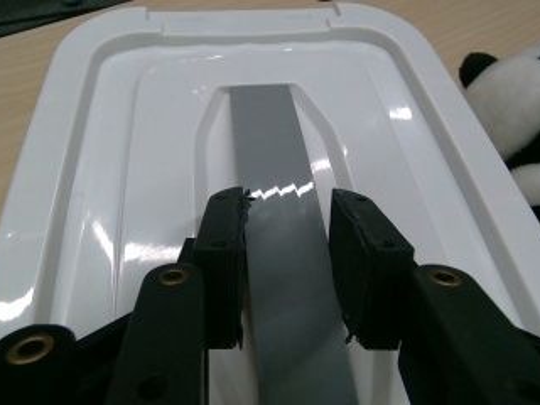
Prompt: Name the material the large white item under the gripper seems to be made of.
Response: Glossy white plastic.

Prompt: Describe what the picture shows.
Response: A black two-fingered gripper is positioned over a glossy white lid with a grey strip down its middle, with part of a black-and-white plush toy at the right edge.

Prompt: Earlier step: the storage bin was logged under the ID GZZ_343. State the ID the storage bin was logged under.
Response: The storage bin was logged under the ID GZZ_343.

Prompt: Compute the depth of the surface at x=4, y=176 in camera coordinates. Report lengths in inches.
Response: ~10.7 inches

